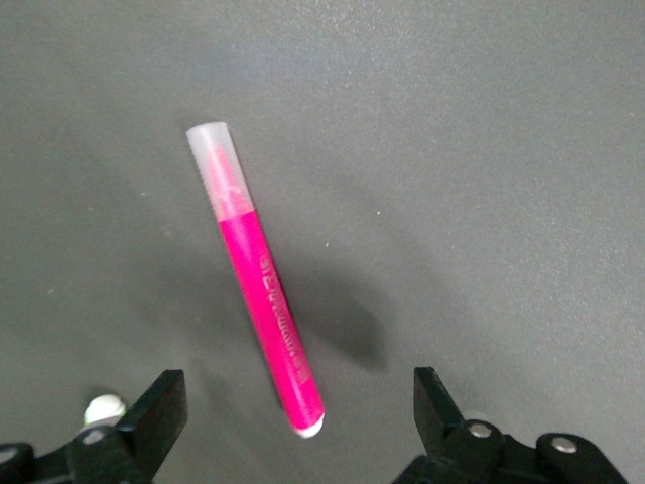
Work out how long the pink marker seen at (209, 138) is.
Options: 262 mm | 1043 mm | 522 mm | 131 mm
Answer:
131 mm
